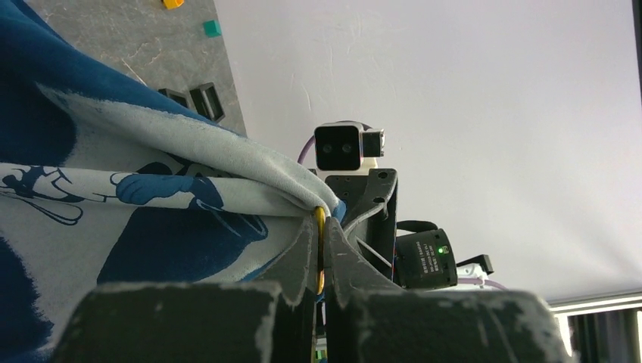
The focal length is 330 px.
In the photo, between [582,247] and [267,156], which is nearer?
[267,156]

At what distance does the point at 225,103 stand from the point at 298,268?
691 mm

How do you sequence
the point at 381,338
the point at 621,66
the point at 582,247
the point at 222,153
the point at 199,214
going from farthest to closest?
1. the point at 582,247
2. the point at 621,66
3. the point at 199,214
4. the point at 222,153
5. the point at 381,338

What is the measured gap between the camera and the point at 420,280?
0.296 metres

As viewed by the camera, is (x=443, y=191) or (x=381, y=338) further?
(x=443, y=191)

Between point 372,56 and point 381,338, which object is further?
point 372,56

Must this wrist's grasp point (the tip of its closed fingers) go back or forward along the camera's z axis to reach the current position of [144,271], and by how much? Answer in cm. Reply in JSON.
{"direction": "forward", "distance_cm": 4.3}

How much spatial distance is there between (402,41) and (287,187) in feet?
2.390

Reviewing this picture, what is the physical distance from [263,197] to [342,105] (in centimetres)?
67.9

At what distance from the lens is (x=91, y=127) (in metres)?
0.185

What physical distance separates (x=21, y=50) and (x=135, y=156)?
0.085 meters

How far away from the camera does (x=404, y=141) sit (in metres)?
0.809

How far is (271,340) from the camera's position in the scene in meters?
0.032

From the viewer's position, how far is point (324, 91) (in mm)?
803

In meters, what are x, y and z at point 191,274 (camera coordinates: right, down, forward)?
(-0.076, 0.052, 0.183)

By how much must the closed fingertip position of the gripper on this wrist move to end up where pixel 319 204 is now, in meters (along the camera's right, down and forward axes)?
(-0.001, -0.008, 0.005)

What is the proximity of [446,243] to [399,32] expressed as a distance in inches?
24.64

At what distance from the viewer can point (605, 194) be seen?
79.5 cm

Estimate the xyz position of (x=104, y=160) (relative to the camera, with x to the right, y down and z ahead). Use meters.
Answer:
(-0.130, -0.013, 0.191)

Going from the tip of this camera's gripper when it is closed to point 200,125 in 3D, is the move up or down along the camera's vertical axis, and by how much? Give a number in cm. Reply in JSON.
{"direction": "up", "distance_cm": 4.7}

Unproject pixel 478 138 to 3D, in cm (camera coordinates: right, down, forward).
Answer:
(37.2, -10.9, 79.4)

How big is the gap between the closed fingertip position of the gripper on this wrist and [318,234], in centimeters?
3.0

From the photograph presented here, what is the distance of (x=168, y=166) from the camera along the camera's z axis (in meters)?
0.181

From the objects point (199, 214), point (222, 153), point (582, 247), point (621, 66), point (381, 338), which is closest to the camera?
point (381, 338)

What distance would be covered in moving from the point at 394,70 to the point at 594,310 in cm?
80.2

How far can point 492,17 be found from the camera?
2.444 ft

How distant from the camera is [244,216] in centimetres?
17.3
